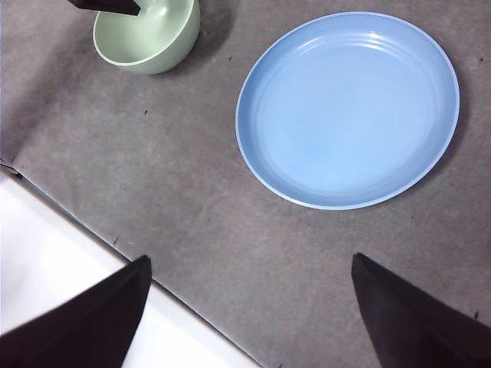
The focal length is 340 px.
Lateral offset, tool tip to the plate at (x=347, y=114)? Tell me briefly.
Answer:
Estimate: 0.092 m to the right.
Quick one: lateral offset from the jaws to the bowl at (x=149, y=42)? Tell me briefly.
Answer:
0.135 m to the left, roughly.
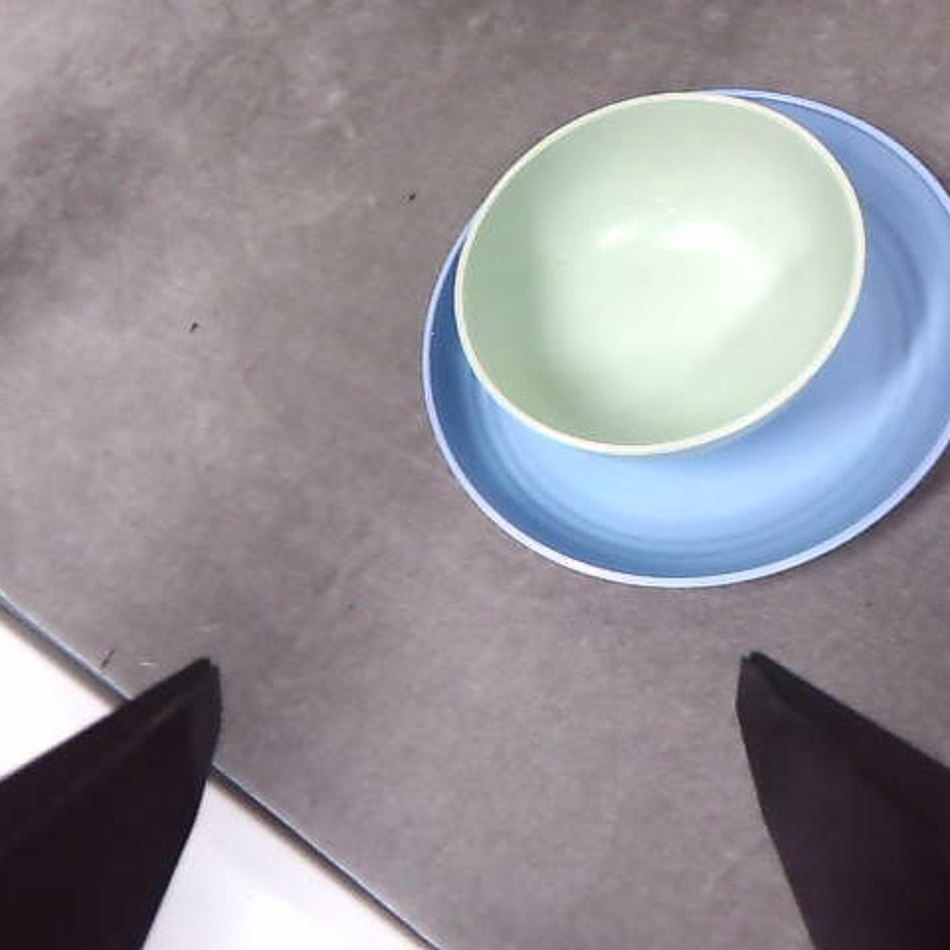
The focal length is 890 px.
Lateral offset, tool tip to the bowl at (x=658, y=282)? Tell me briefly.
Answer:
Estimate: 0.072 m to the right.
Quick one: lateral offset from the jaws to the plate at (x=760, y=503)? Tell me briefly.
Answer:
0.100 m to the right, roughly.
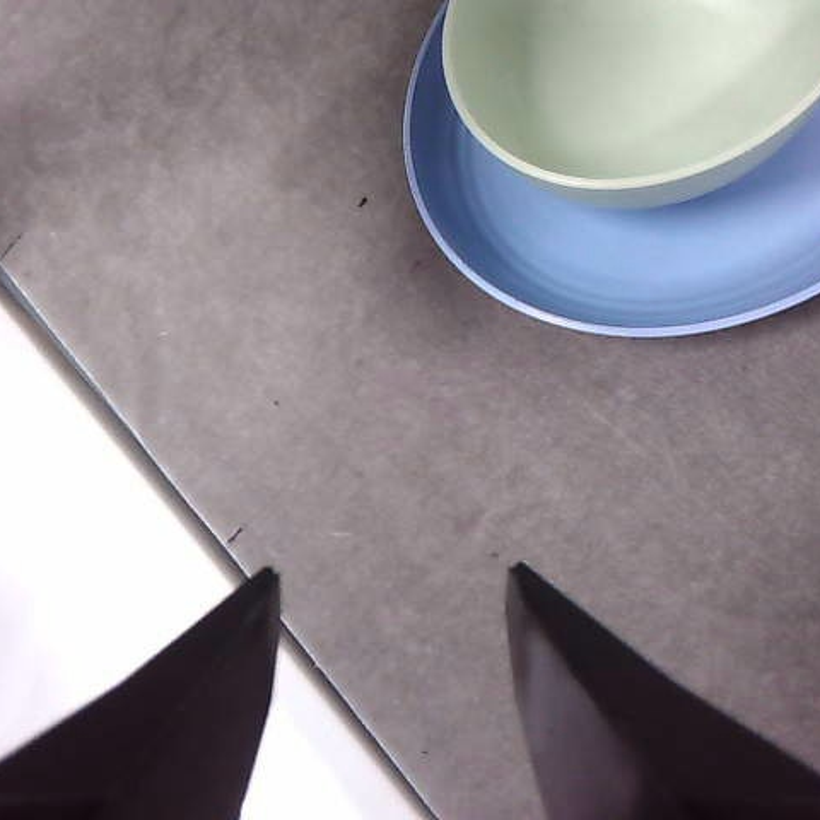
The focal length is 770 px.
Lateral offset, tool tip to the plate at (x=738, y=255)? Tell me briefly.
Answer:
Estimate: 0.122 m to the right.
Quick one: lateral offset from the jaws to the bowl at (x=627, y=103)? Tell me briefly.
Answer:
0.094 m to the right, roughly.
